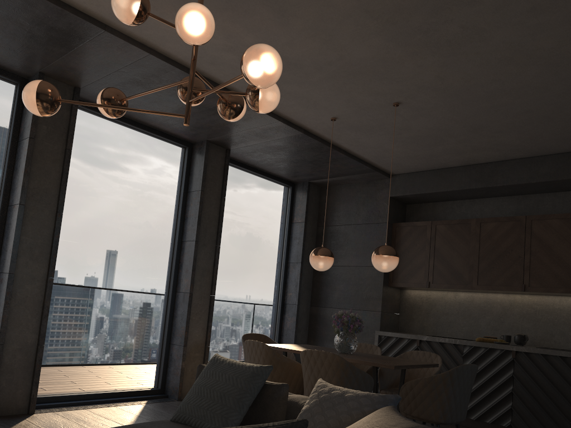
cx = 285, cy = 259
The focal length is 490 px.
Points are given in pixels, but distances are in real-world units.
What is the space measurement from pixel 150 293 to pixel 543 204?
469 cm

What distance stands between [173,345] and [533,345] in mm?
4132

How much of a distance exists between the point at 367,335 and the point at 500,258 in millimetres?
1942

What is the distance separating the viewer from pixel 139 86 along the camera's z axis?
4483mm

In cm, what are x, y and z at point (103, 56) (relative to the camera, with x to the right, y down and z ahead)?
(-147, -164, 399)

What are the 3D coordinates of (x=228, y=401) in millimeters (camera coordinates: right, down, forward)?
(-319, 796, 2752)

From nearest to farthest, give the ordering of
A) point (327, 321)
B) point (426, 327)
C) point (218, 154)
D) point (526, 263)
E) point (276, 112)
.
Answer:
point (276, 112) < point (526, 263) < point (218, 154) < point (426, 327) < point (327, 321)

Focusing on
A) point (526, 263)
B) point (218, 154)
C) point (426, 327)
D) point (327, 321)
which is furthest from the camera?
point (327, 321)

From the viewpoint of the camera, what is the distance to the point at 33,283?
14.3 ft

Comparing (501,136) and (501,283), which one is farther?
(501,283)

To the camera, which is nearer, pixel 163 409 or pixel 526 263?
pixel 163 409

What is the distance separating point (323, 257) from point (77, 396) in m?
2.80

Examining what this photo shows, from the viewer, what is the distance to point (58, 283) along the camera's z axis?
479 centimetres

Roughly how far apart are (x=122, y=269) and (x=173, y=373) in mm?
1309

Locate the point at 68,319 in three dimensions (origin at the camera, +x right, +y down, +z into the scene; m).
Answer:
(-2.14, 0.59, 4.86)

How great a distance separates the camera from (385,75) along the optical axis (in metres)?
3.97

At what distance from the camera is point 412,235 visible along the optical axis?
21.3 feet

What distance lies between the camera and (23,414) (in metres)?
4.29

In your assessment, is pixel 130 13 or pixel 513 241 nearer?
pixel 130 13

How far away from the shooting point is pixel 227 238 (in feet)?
21.1

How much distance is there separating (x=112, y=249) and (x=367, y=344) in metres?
2.89

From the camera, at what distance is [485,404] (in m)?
5.38

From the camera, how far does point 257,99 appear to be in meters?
2.63
